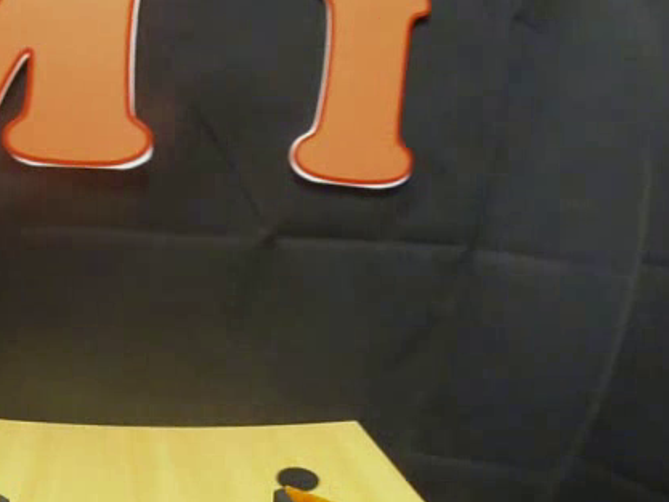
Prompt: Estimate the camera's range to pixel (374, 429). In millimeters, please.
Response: 737 mm.

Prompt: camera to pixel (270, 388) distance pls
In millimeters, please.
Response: 638 mm.

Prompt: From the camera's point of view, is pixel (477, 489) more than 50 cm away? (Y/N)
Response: Y.

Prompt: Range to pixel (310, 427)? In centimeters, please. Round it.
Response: 70 cm.

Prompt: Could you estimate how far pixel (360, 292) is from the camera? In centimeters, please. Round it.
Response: 64 cm.

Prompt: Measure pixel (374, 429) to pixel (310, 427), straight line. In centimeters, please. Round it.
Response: 11 cm.

